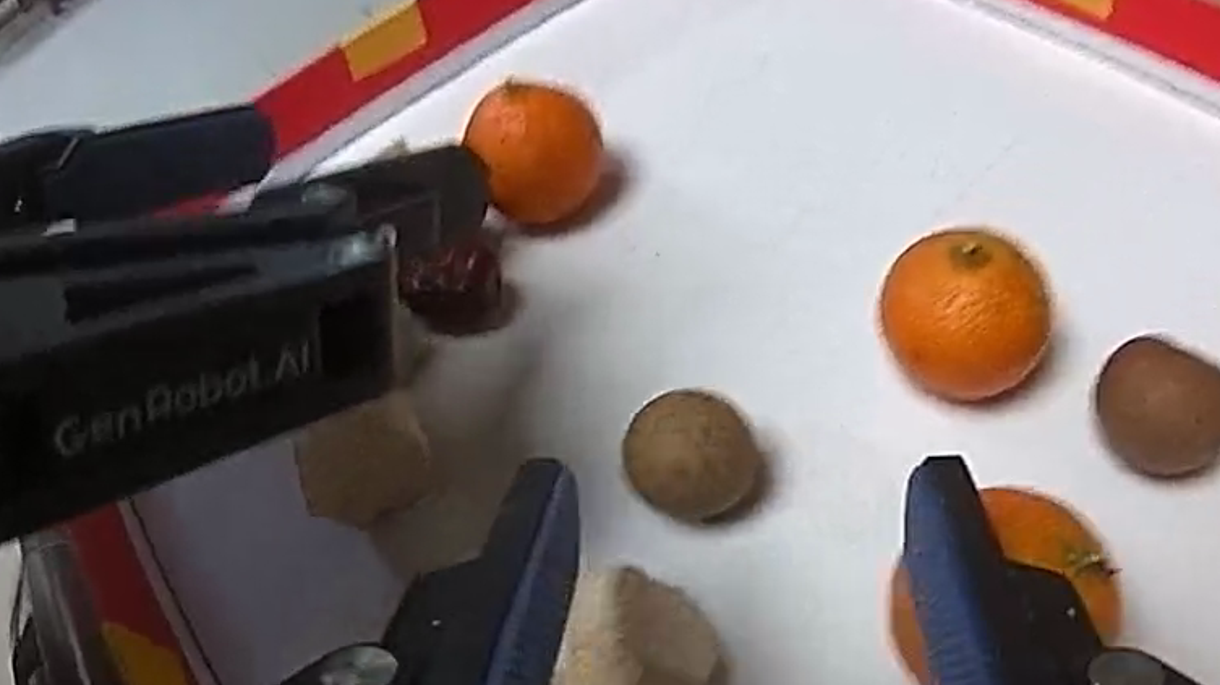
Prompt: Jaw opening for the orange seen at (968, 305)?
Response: about 3.0 centimeters

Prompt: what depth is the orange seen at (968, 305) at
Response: about 16.7 centimeters

